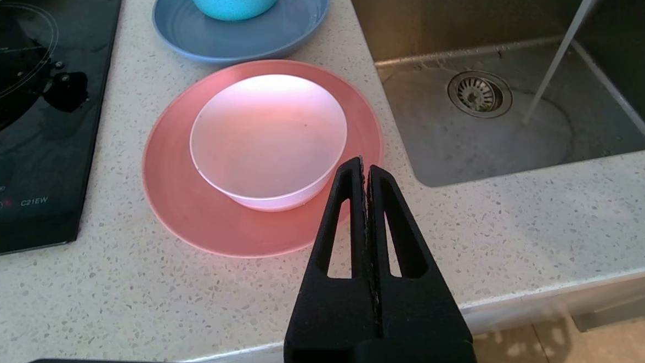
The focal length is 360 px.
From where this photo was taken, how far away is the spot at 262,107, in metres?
0.326 metres

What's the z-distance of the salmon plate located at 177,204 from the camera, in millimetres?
290 millimetres

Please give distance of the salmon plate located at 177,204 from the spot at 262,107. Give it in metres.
0.111 metres

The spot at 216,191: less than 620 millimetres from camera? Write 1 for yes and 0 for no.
1

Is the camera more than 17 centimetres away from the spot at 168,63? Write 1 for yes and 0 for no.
1

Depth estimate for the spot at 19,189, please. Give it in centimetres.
32.6 centimetres

